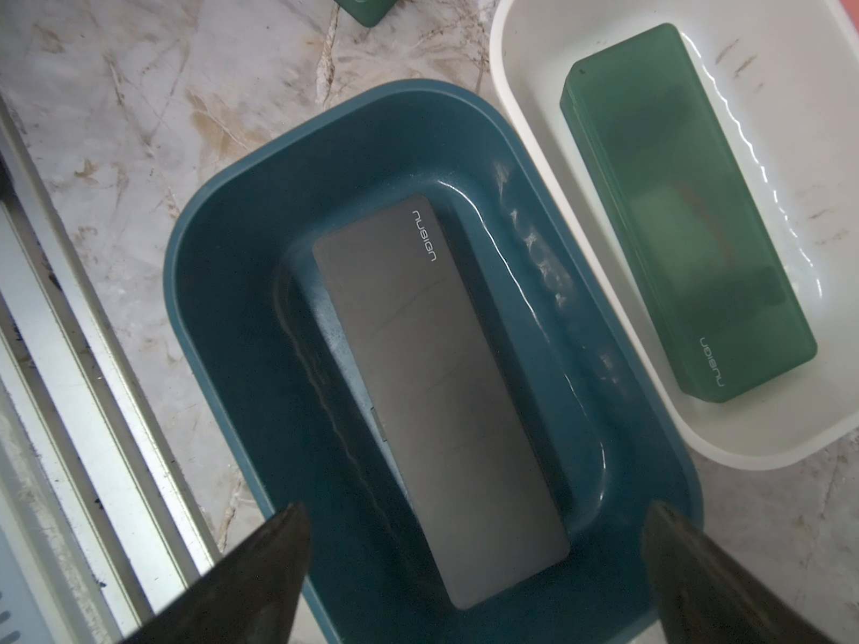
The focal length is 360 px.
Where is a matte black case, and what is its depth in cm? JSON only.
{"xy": [445, 402], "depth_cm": 19.2}
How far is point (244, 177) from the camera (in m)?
0.15
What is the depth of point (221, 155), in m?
0.22
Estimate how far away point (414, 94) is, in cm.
16.0
